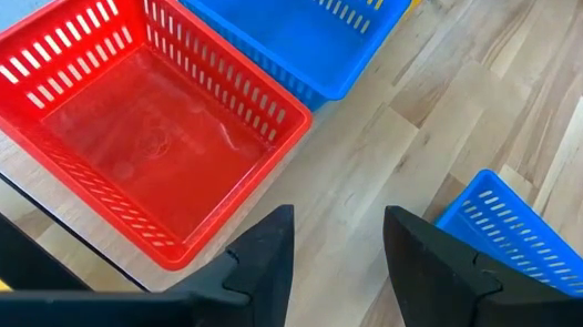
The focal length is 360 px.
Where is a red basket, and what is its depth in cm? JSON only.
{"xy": [139, 106], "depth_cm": 25.2}
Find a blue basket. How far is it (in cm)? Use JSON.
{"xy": [306, 12], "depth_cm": 31.0}
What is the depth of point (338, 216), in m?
0.30
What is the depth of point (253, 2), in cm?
30.2
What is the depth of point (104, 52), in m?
0.24
